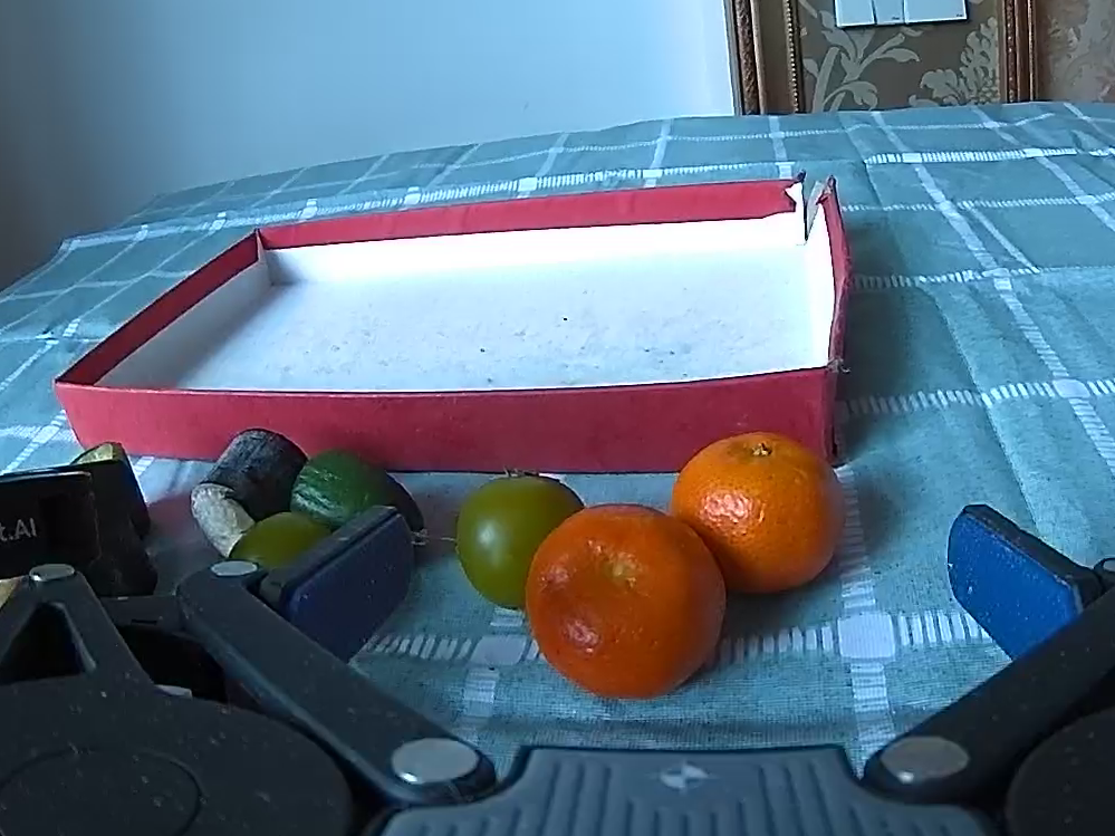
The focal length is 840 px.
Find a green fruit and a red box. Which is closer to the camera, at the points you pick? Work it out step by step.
Green fruit: at (500, 526), depth ≈ 19.8 cm
Red box: at (333, 334), depth ≈ 37.0 cm
Depths: 19.8 < 37.0
Answer: green fruit
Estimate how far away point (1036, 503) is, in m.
0.22
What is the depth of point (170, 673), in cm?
7.6
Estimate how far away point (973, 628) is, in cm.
18.0
